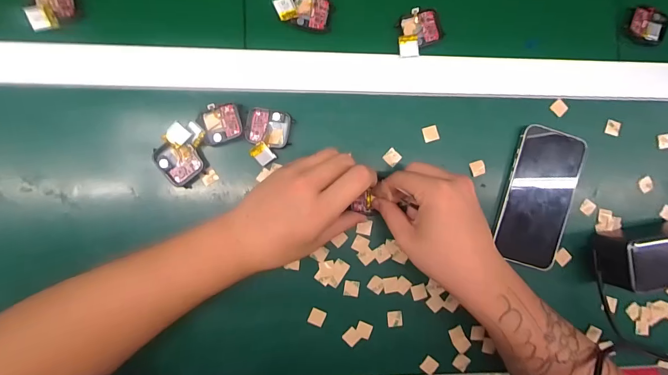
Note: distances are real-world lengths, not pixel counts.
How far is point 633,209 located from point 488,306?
0.24m

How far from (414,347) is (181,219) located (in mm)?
275

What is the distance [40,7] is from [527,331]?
0.52 m

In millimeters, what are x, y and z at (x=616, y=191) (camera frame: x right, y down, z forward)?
(313, 5, 380)

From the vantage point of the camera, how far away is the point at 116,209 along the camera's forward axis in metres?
0.34

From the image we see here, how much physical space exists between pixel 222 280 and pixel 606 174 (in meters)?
0.42

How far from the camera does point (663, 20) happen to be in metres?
0.38

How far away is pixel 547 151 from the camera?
0.37 m

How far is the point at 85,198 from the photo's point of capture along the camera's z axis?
0.33m

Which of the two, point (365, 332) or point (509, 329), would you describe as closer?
point (509, 329)

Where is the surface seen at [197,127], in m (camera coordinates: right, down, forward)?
(-0.132, -0.058, 0.331)

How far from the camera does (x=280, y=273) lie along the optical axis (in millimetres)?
348

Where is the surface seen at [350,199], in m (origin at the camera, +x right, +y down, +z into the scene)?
(0.013, 0.010, 0.274)

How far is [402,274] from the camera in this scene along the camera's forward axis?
1.184ft

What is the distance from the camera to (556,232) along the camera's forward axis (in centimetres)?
36.7

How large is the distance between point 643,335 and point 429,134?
1.082 ft

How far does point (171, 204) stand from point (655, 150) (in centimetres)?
53.0

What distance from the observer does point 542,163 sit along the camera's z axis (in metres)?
0.36

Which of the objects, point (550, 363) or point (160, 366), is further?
point (160, 366)

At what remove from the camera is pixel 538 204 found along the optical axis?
1.189ft

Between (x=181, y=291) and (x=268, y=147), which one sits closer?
(x=181, y=291)
